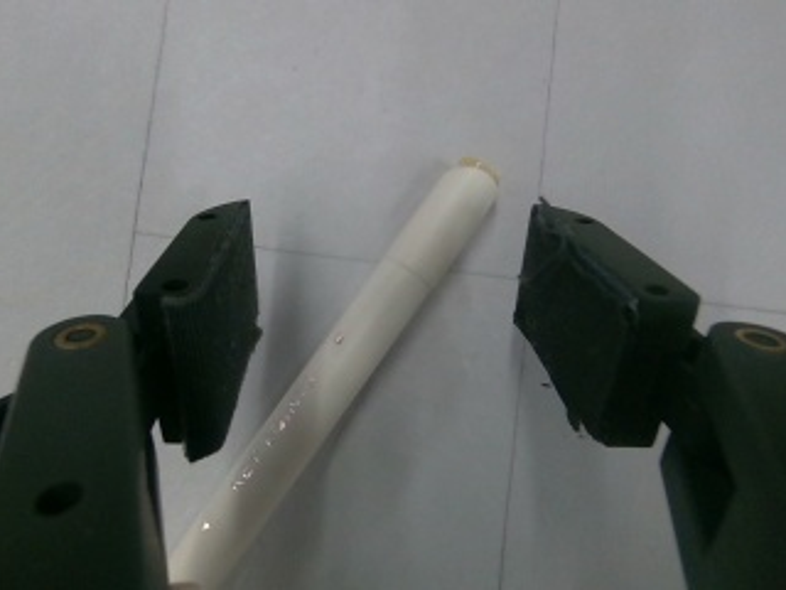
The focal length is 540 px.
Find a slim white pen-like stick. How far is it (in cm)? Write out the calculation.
Pixel: (413, 266)
Edge pixels: (312, 359), (358, 393)
Size in pixels = √((358 - 312)² + (393 - 359)²) = 57 px
True size ≈ 1.3 cm
Distance = focal length × true size / size in pixels = 540 × 1.3 / 57 = 12.3 cm
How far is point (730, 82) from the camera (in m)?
0.127
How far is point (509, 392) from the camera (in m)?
0.124
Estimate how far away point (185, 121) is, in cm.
12.5
